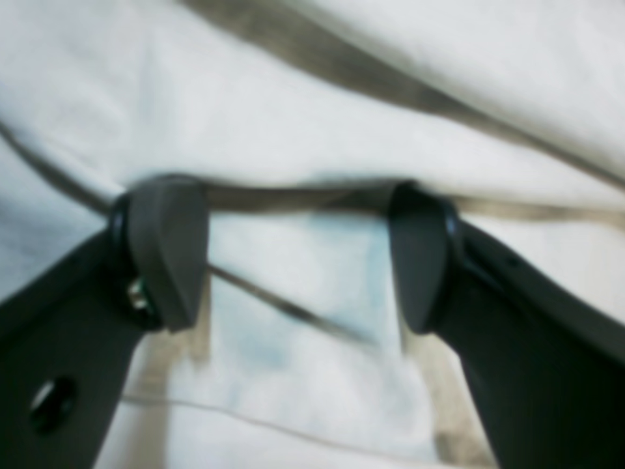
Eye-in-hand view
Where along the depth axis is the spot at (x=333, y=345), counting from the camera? 0.110 m.
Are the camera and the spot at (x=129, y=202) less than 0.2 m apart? Yep.
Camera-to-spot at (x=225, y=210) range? 0.106 m.
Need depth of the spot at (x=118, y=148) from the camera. 0.101 m.
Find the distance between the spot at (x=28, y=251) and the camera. 0.105 m.
